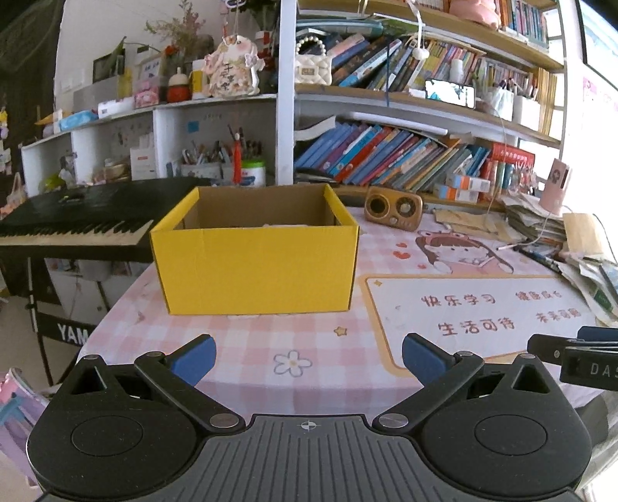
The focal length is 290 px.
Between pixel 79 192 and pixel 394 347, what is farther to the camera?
pixel 79 192

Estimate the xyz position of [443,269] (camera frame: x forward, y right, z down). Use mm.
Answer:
(477, 237, 5)

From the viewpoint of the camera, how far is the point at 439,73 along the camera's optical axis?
2.119 ft

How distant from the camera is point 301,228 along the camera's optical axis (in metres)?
0.302

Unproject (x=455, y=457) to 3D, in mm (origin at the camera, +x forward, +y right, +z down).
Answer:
(44, 30, 39)

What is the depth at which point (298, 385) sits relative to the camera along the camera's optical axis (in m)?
0.262

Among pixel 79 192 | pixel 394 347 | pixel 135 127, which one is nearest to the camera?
pixel 394 347

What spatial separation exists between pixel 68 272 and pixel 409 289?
131.5 cm

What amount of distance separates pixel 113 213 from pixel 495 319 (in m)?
0.842

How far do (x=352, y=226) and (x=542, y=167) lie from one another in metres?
1.039

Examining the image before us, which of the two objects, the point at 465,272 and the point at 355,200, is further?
the point at 355,200

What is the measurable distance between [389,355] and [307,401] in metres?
0.103

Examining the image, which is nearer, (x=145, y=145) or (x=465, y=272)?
(x=465, y=272)

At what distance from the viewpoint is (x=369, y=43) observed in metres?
0.615

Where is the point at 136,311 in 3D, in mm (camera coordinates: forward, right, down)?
(339, -236, 61)

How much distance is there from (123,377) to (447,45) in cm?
98.9

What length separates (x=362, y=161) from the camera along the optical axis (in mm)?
794

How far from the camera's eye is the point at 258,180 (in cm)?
80.8

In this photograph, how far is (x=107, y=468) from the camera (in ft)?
0.118

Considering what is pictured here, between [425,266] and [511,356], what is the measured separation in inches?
9.25

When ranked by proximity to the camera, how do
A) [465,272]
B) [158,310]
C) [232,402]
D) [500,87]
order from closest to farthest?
[232,402] < [158,310] < [465,272] < [500,87]

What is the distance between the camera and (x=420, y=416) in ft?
0.198

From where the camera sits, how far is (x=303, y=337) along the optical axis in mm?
323
